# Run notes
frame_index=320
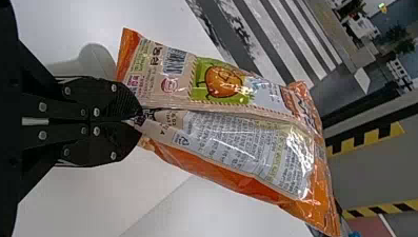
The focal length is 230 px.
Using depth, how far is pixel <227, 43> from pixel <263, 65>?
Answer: 0.53 m
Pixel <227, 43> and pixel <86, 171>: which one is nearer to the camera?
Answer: Pixel <86, 171>
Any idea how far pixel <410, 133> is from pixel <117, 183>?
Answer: 2.12 m
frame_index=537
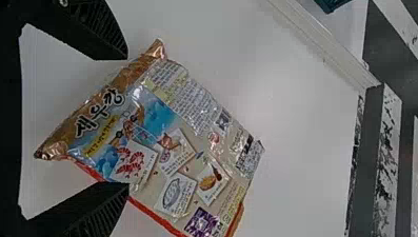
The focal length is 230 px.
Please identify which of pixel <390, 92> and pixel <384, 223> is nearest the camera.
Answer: Pixel <384, 223>
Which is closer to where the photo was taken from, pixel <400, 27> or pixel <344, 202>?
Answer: Pixel <344, 202>
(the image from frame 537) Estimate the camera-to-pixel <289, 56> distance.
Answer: 0.42 m
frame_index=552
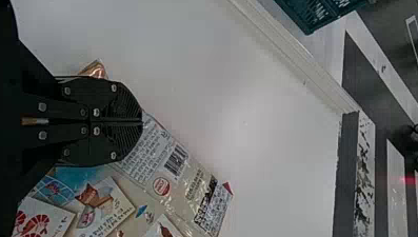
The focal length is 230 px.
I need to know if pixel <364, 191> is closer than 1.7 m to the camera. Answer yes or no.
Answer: No
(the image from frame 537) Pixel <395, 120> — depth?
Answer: 2.34 m
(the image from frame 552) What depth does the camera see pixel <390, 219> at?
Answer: 2.35 m
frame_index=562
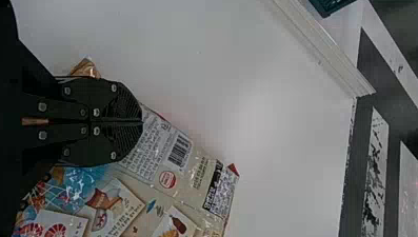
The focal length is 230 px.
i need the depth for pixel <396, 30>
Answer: 3.24 m
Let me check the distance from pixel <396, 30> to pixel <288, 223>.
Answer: 4.14 m
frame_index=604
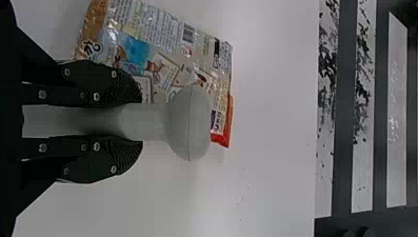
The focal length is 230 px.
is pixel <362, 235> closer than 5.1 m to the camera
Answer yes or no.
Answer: Yes
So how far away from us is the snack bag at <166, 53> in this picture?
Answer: 0.28 m
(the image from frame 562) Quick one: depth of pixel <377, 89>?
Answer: 2.51 m
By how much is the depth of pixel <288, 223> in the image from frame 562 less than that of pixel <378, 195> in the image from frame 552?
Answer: 1.96 m
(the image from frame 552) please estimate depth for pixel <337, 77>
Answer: 0.54 m
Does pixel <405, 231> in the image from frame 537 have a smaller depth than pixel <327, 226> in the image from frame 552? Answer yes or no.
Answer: No
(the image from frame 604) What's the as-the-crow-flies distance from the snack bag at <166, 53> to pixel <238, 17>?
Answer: 0.20 m
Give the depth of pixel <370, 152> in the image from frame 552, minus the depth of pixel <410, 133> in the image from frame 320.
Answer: 0.73 m
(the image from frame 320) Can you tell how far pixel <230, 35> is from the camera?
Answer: 2.29 m
